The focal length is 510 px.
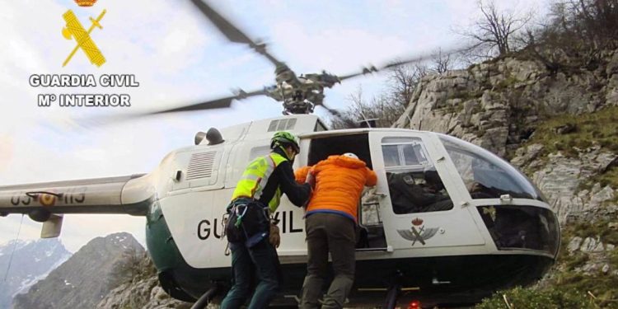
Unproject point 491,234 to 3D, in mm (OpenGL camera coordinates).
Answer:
(1745, -764, -4832)

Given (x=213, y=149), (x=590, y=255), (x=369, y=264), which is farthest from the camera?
(x=590, y=255)

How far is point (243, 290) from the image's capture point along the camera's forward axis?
14.8ft

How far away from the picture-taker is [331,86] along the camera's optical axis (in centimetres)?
699

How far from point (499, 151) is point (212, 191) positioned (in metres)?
13.9

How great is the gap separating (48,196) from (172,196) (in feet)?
7.64

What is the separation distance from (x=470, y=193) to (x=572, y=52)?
63.9 ft

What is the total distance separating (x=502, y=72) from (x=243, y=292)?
1933cm

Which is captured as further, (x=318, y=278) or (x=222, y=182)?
(x=222, y=182)

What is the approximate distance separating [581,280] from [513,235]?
6.77m

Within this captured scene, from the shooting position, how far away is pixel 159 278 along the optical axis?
19.3ft

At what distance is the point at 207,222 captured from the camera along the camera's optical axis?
552cm

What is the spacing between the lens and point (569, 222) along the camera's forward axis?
12.8 m

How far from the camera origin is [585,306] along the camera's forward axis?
4586 millimetres

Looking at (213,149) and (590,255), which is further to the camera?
(590,255)

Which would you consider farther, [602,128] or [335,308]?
[602,128]

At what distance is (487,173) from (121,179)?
4602 mm

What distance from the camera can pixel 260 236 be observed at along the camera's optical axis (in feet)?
14.4

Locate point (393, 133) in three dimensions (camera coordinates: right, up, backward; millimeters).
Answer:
(922, 234, -5516)

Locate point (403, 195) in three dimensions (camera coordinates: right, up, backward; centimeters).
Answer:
(95, -41, -507)

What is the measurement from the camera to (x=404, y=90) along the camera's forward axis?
112 ft

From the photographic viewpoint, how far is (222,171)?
570 cm

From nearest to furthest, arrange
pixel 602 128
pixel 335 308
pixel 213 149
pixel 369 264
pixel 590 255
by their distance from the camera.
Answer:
pixel 335 308 → pixel 369 264 → pixel 213 149 → pixel 590 255 → pixel 602 128
